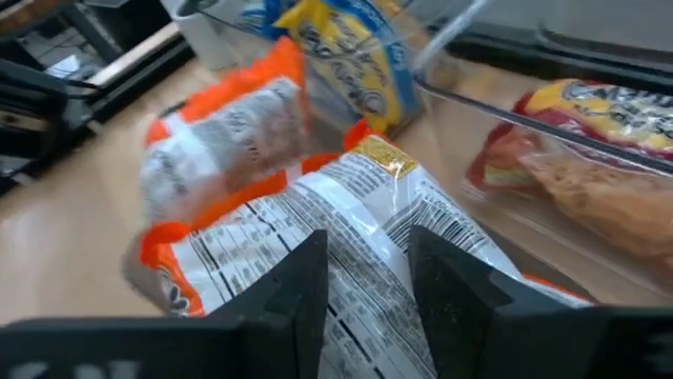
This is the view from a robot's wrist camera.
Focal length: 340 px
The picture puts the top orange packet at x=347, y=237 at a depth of 4.6 inches.
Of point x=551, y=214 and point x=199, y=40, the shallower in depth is point x=551, y=214.
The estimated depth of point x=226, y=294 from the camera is 4.5 inches.
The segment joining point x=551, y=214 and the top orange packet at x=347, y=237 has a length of 5.9 inches.
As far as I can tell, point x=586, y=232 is 7.5 inches from the camera.
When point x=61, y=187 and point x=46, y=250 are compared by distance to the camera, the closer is point x=46, y=250.
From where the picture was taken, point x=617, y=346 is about 1.4 inches away.
